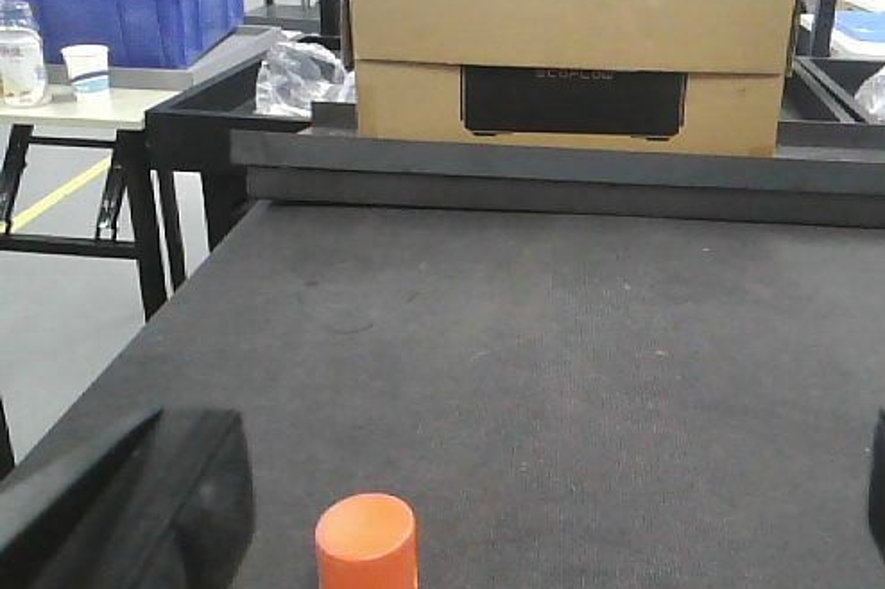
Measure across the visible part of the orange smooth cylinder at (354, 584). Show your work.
True size ≈ 4.3 cm
Endpoints: (319, 586), (415, 583)
Size in pixels = sqrt((415 - 319)^2 + (586 - 583)^2) = 96 px
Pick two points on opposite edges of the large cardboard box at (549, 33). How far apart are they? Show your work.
True size ≈ 45.2 cm
Endpoints: (350, 24), (790, 45)
Size in pixels = sqrt((790 - 350)^2 + (45 - 24)^2) = 441 px
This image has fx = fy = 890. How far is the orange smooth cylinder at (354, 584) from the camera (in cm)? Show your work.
Distance = focal length * true size / size in pixels = 890 * 4.3 / 96 = 39.9 cm
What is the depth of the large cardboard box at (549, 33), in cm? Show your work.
Distance = focal length * true size / size in pixels = 890 * 45.2 / 441 = 91.2 cm
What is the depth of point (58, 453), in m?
0.55
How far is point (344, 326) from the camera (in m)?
0.73
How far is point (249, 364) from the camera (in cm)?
67.2
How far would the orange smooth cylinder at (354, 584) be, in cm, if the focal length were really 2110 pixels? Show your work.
Distance = focal length * true size / size in pixels = 2110 * 4.3 / 96 = 94.5 cm
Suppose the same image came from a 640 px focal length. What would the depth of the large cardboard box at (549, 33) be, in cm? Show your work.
Distance = focal length * true size / size in pixels = 640 * 45.2 / 441 = 65.6 cm
